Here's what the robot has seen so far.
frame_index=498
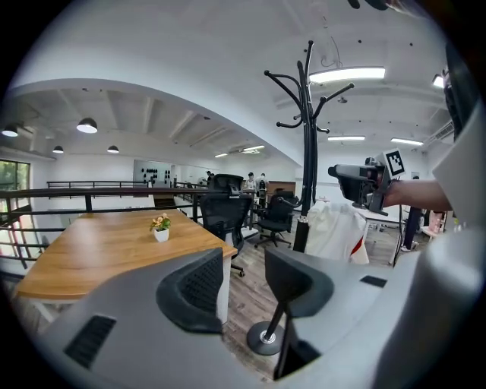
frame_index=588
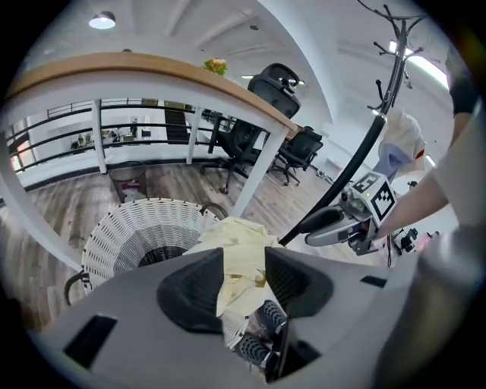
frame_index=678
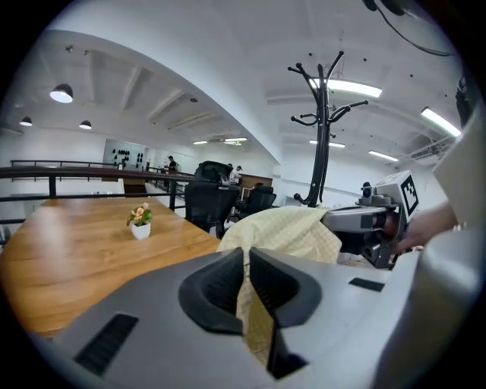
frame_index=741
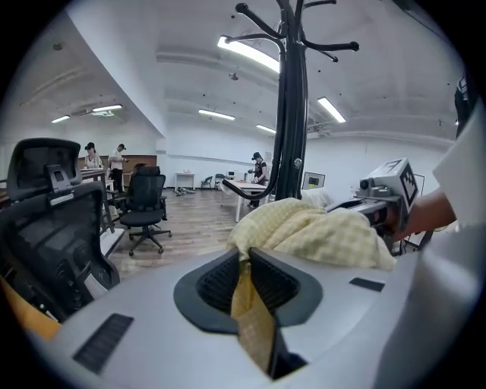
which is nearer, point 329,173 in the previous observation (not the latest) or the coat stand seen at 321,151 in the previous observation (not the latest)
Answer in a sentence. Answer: Comparing point 329,173 in the previous observation (not the latest) and the coat stand seen at 321,151 in the previous observation (not the latest), the smaller distance from the camera belongs to the coat stand seen at 321,151 in the previous observation (not the latest).
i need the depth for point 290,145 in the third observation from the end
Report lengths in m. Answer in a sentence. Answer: Point 290,145 in the third observation from the end is at a depth of 2.12 m.
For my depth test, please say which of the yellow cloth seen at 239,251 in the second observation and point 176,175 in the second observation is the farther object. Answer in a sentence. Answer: Of the yellow cloth seen at 239,251 in the second observation and point 176,175 in the second observation, the one with the larger depth is point 176,175 in the second observation.
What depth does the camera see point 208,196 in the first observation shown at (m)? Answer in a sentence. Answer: The camera is separated from point 208,196 in the first observation shown by 0.86 m.
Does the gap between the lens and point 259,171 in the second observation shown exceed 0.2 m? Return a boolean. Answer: True
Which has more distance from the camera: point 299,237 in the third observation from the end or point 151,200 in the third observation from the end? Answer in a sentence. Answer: Given point 151,200 in the third observation from the end and point 299,237 in the third observation from the end, the farther one from the lens is point 299,237 in the third observation from the end.
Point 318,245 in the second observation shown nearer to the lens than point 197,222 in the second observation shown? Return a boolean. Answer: True
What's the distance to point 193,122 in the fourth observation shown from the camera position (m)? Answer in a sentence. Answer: Along the camera's viewing axis, point 193,122 in the fourth observation shown is 3.96 m out.
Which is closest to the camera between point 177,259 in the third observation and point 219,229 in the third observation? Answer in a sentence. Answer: Between point 177,259 in the third observation and point 219,229 in the third observation, the one that comes first in depth is point 177,259 in the third observation.
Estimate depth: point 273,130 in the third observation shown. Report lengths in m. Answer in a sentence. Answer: The estimated depth of point 273,130 in the third observation shown from the camera is 3.59 m.
